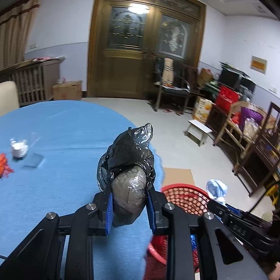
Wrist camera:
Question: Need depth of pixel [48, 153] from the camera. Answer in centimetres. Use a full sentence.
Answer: The camera sees pixel [48, 153] at a depth of 29.7 cm.

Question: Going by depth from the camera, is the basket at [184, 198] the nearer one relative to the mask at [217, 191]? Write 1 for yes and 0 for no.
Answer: 0

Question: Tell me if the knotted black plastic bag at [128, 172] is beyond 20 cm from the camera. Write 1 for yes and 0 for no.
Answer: 0

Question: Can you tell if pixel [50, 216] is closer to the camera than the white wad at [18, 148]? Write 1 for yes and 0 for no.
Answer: 1

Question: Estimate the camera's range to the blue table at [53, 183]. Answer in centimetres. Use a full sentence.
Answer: The blue table at [53, 183] has a depth from the camera of 23.1 cm.

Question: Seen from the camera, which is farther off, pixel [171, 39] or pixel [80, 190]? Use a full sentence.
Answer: In this photo, of pixel [171, 39] and pixel [80, 190], the more distant one is pixel [171, 39].

